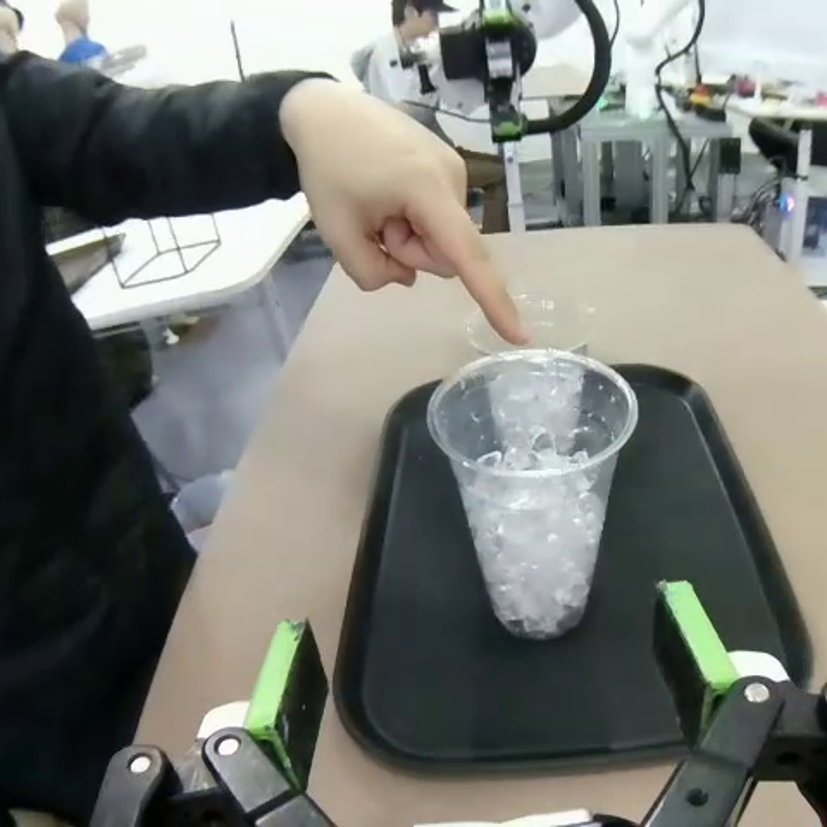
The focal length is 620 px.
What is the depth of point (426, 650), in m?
0.350
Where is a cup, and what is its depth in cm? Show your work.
Pixel: (533, 426)
Edge pixels: (486, 584), (549, 351)
Apparent size = √((549 - 486)² + (584 - 351)²) = 241 px
Actual size ≈ 12.5 cm
Depth = focal length · actual size / apparent size = 620 · 12.5 / 241 = 32.2 cm
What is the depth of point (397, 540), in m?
0.419
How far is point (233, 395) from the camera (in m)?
2.346
